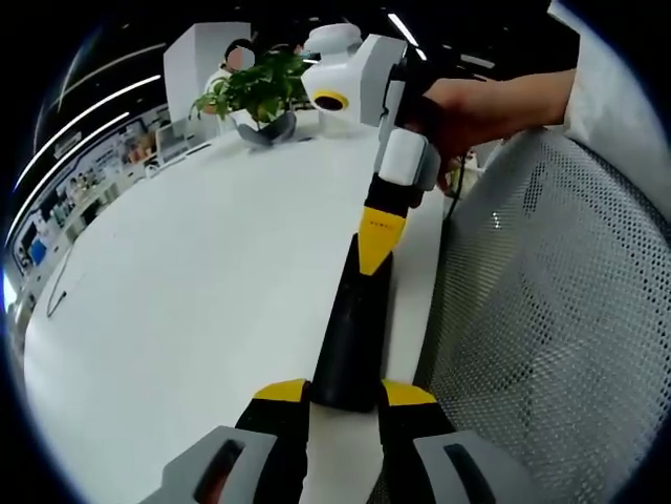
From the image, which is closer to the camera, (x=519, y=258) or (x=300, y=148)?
(x=519, y=258)

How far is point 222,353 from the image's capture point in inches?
5.43

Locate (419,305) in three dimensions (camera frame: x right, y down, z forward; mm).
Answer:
(57, 27, 166)

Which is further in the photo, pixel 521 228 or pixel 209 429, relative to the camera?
pixel 521 228

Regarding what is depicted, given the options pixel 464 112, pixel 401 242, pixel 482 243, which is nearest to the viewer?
pixel 464 112

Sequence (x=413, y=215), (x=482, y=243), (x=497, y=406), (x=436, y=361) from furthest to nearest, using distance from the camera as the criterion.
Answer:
(x=413, y=215) → (x=482, y=243) → (x=436, y=361) → (x=497, y=406)

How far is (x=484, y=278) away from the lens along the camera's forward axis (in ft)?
0.48

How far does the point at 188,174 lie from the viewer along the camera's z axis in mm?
443

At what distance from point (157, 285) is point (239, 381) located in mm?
165

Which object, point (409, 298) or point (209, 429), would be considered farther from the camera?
point (409, 298)

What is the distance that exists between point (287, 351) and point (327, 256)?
96 millimetres

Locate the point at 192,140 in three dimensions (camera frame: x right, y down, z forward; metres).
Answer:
(-1.933, -1.627, 1.913)

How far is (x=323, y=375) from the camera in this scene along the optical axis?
117 millimetres

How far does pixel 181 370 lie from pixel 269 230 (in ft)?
0.56

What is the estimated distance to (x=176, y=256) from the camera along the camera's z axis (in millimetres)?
215

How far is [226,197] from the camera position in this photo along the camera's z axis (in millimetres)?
309

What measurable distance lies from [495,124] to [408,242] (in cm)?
14.2

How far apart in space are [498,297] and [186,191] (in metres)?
0.54

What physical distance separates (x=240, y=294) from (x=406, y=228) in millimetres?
180

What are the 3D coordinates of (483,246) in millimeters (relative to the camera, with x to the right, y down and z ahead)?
(116, -20, 161)

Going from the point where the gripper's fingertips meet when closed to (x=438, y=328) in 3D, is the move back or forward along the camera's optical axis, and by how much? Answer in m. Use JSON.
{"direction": "forward", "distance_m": 0.043}

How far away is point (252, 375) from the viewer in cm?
12.8

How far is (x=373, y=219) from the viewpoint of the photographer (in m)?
0.13

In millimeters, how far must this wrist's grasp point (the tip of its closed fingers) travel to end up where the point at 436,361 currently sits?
73

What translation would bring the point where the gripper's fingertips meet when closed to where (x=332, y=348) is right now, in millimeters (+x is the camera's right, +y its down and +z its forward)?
(-6, -4, 4)

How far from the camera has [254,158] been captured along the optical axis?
45.2cm

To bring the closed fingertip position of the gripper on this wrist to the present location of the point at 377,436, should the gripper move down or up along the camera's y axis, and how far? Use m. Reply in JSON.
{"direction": "down", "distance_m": 0.045}
